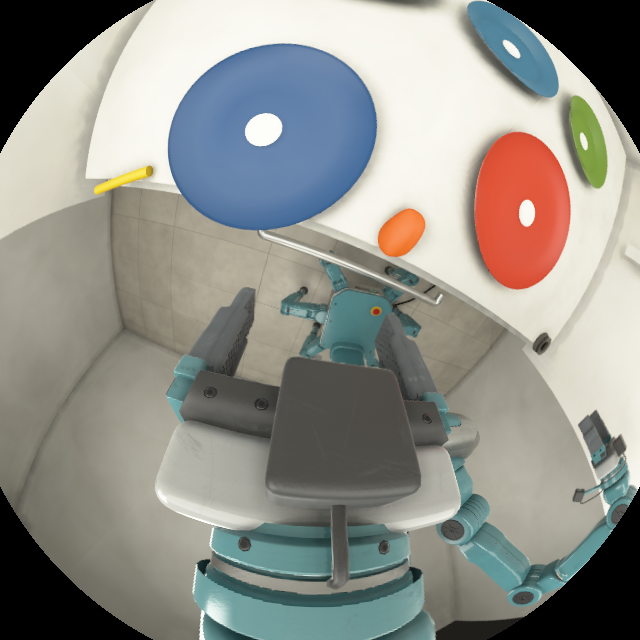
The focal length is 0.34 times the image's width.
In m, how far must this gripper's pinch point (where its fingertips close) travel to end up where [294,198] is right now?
0.218

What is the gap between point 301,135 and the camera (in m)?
0.232

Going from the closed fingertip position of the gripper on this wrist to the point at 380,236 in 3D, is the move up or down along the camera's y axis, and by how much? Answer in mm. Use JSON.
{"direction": "up", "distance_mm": 127}

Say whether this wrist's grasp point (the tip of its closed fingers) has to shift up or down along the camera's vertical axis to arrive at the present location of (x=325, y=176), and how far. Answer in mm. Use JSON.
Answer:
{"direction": "up", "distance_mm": 202}

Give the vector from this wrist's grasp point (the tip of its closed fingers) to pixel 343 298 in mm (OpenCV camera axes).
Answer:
(99, -88, 745)

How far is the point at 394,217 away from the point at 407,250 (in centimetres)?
5.5

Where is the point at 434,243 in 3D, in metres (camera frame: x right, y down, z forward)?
(0.196, -0.131, 0.322)

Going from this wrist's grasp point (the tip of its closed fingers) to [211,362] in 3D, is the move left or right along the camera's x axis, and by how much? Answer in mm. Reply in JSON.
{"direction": "left", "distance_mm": 46}

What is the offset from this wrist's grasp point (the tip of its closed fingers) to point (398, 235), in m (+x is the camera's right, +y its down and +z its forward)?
(0.117, -0.123, 0.134)

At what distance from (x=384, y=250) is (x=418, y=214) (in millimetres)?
80

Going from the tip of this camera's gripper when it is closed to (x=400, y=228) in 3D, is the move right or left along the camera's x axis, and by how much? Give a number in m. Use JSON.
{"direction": "right", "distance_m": 0.120}

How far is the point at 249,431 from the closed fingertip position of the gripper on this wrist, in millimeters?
110

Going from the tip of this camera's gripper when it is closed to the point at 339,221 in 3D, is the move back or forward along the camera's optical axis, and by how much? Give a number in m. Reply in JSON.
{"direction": "forward", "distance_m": 0.154}

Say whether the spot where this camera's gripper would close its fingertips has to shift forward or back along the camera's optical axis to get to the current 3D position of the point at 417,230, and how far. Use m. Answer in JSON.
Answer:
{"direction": "forward", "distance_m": 0.128}

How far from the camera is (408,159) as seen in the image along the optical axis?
24.7 centimetres

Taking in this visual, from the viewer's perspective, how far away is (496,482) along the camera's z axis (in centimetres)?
85.1

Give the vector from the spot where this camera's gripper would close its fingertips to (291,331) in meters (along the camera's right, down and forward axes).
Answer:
(-0.177, 0.074, 1.186)

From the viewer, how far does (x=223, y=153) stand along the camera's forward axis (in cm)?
24.1

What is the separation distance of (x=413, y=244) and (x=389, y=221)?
0.169ft

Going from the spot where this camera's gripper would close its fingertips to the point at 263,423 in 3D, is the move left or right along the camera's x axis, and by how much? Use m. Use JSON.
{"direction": "left", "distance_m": 0.016}
